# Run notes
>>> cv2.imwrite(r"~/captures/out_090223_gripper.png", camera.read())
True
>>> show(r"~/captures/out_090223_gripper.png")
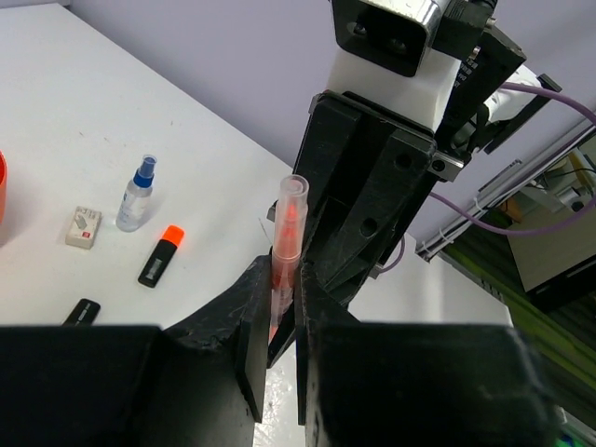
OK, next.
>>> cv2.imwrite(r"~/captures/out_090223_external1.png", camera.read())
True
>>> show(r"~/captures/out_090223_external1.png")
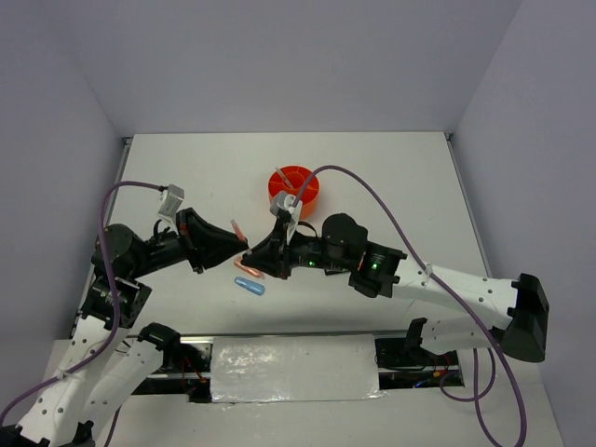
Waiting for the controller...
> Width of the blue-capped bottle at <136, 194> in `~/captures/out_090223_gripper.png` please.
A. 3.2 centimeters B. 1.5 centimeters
A
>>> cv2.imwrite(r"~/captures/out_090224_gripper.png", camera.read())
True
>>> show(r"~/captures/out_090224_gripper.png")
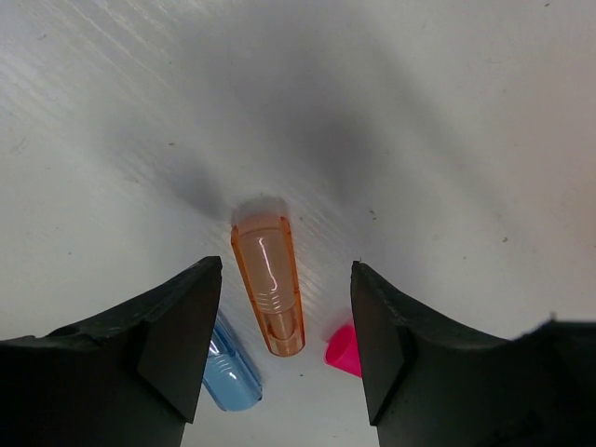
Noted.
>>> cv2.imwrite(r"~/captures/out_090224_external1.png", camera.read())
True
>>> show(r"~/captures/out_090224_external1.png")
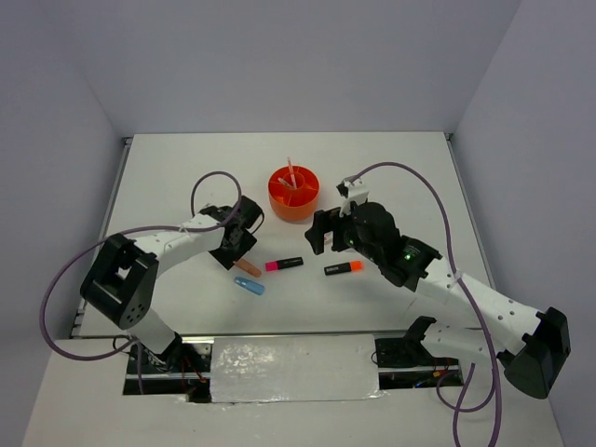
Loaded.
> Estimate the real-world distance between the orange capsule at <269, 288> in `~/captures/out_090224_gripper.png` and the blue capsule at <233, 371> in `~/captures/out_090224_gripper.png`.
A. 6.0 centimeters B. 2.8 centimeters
A
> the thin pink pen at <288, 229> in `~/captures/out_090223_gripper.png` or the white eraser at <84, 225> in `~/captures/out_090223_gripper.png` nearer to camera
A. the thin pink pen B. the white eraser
A
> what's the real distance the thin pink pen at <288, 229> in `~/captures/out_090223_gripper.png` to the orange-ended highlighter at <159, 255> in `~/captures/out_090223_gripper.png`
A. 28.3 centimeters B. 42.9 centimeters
B
